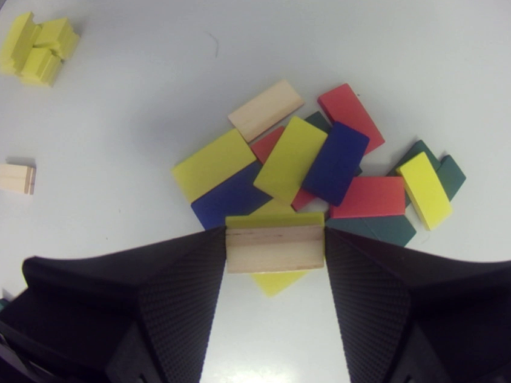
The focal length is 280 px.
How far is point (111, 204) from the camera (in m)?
0.137
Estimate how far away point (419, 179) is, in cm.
14.3
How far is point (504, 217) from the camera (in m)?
0.155
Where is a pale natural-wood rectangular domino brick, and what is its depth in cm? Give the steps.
Position in the image: (258, 114)
Edges: (237, 129), (293, 90)
Apparent size = sqrt((293 - 237)^2 + (129 - 90)^2) = 68 px
Actual size ≈ 3.9 cm
Distance = focal length * actual size / apparent size = 280 * 3.9 / 68 = 16.1 cm
